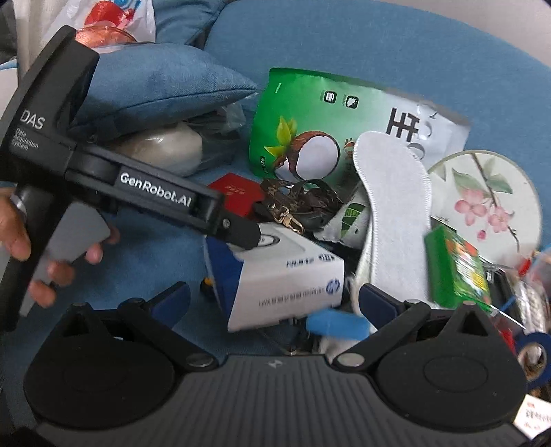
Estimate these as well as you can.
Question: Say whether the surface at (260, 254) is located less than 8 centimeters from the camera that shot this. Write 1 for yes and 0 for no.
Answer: 0

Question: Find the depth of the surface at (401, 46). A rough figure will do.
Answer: 26 centimeters

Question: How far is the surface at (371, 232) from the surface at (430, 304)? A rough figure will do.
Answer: 7 centimeters

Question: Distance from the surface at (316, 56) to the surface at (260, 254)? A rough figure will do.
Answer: 33 centimeters

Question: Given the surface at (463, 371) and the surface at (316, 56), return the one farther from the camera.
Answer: the surface at (316, 56)

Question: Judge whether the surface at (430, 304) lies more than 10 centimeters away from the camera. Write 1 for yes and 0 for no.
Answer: 1

